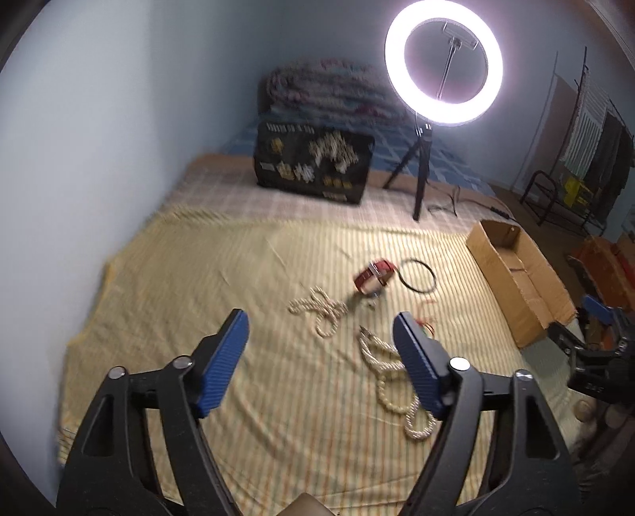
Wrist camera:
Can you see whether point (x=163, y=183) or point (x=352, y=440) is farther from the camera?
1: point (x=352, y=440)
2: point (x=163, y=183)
2
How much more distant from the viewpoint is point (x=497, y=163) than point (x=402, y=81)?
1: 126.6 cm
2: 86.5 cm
1
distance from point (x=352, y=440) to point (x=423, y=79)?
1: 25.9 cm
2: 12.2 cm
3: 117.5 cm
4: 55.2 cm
4
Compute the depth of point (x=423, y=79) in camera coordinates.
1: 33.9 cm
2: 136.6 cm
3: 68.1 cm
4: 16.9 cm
1
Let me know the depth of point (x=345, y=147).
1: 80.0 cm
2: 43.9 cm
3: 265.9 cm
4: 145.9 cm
2
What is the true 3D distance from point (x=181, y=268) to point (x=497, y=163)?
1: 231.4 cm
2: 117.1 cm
1
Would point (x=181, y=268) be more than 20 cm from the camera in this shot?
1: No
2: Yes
2
